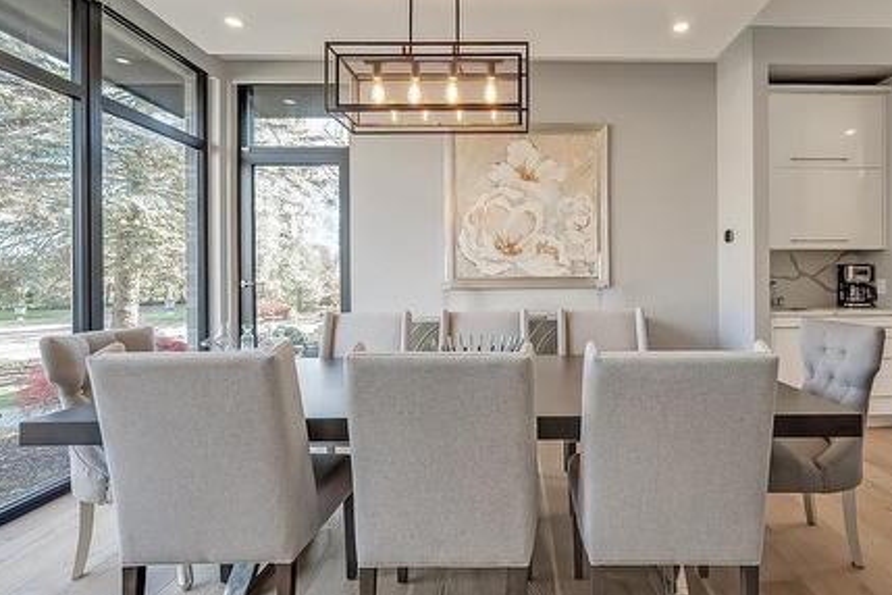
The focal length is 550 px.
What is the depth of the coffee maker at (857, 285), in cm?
409.8
